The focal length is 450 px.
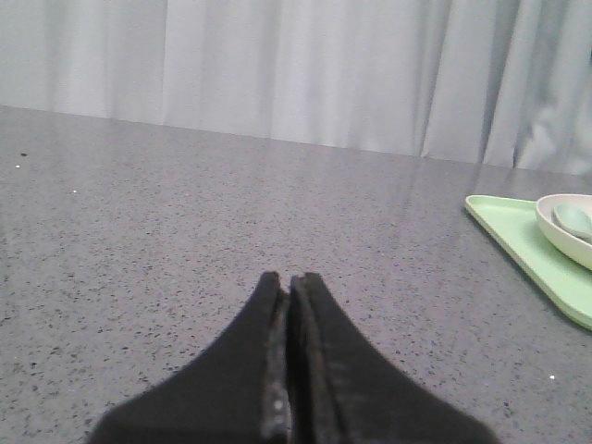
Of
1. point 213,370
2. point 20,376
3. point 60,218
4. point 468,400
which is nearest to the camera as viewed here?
point 213,370

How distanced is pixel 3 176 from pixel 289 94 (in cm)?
42.9

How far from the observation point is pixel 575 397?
24.9 centimetres

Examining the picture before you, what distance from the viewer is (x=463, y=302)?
0.330 m

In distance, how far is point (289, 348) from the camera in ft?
0.343

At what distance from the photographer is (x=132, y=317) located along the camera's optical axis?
0.267m

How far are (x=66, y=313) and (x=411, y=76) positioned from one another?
2.046ft

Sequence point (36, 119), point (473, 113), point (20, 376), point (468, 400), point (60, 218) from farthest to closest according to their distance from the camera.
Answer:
point (473, 113)
point (36, 119)
point (60, 218)
point (468, 400)
point (20, 376)

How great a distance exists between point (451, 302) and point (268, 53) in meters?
0.523

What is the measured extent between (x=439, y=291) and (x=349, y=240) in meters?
0.095

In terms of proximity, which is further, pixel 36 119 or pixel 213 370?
pixel 36 119

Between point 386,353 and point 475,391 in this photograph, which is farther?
point 386,353

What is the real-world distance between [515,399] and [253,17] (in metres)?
0.628

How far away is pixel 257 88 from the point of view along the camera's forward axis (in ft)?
2.424

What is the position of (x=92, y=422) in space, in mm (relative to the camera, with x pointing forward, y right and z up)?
(197, -88, -95)

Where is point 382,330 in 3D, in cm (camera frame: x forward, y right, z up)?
(28.5, 5.4, -8.1)

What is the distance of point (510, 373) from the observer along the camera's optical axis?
26.1 centimetres

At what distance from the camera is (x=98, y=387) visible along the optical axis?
216 mm

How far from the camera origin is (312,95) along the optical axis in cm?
74.3

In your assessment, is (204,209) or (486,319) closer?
(486,319)

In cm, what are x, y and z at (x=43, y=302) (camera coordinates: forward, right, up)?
(27.1, -15.0, -6.0)

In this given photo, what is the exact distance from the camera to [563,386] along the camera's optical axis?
25.6 cm

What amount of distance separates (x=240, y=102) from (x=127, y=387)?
585mm
